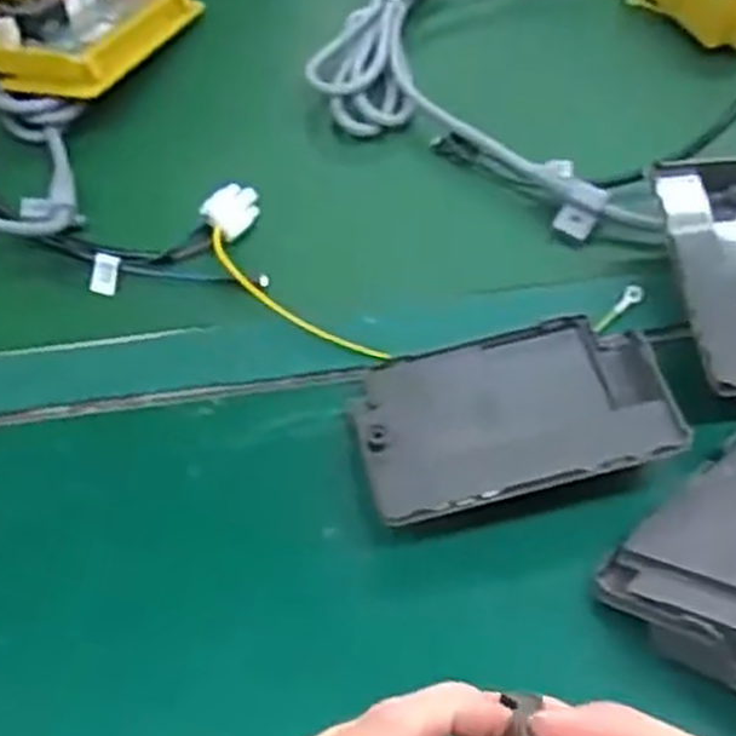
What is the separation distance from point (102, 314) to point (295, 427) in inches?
5.28

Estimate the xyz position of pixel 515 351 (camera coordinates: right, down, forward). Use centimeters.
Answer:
(7.0, -0.7, 46.0)

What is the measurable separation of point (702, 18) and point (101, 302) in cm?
40.9

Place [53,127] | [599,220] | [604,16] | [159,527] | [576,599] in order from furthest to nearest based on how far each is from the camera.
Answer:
[604,16] → [53,127] → [599,220] → [159,527] → [576,599]

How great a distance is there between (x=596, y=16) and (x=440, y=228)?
229mm

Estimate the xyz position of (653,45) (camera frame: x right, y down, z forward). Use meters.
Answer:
(0.185, -0.208, 0.644)

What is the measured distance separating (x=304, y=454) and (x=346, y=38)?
12.09 inches

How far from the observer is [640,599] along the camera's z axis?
1.191 feet

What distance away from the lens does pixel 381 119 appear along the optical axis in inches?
23.09

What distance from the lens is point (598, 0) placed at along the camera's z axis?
651 mm

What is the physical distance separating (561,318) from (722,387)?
0.081m

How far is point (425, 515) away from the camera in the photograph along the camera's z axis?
15.12 inches

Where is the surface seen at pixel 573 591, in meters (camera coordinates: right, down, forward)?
(0.084, 0.091, 0.388)

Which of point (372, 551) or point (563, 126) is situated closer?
point (372, 551)

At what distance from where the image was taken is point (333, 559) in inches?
16.20

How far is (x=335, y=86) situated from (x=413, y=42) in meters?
0.096

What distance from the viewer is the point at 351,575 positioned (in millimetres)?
409

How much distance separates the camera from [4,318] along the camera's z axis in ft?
1.642

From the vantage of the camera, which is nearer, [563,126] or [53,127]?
[53,127]

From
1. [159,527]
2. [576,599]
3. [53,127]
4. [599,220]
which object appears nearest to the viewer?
[576,599]

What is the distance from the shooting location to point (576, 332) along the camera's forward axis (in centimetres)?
46.3

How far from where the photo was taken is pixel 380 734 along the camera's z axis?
0.236 m

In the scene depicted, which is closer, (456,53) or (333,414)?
(333,414)
